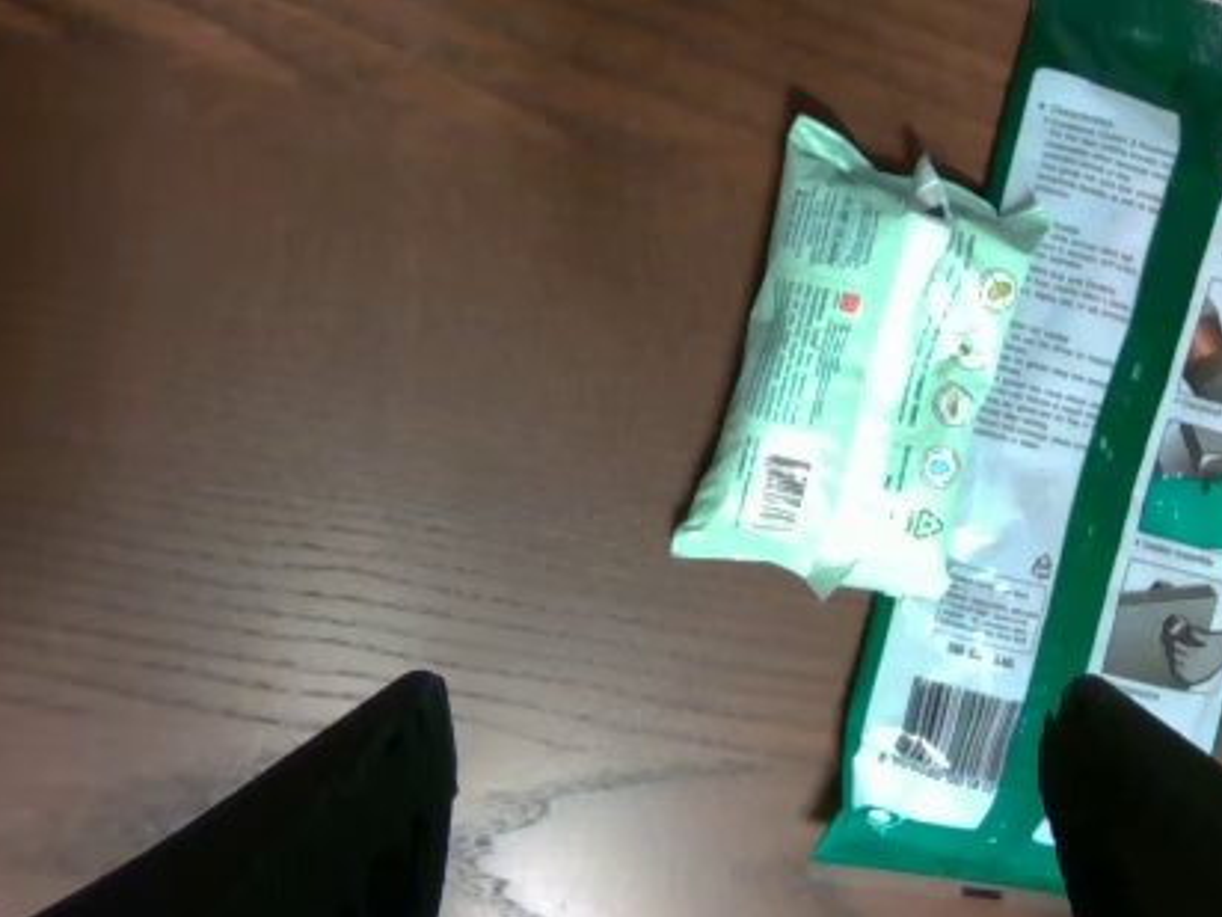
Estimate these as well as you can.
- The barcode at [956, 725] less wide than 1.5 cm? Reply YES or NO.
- NO
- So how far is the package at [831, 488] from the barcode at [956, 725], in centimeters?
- 9.2 cm
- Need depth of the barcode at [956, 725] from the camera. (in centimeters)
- 30.4 cm
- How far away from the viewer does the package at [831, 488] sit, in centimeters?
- 28.0 cm
